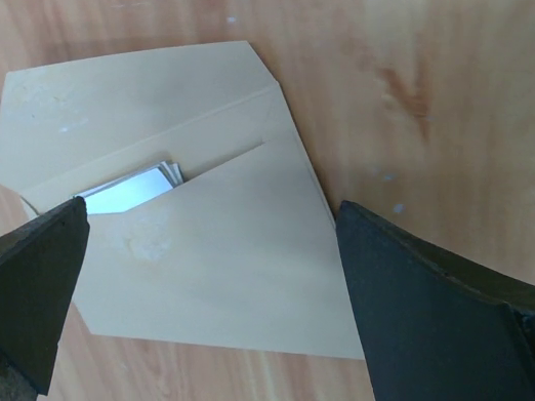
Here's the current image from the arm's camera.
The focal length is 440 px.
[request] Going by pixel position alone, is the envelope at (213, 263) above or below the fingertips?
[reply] below
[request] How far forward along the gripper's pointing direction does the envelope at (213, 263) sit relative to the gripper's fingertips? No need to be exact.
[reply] 1 cm
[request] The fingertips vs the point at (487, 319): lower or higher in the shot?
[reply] higher
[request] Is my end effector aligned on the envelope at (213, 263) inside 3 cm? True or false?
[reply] false
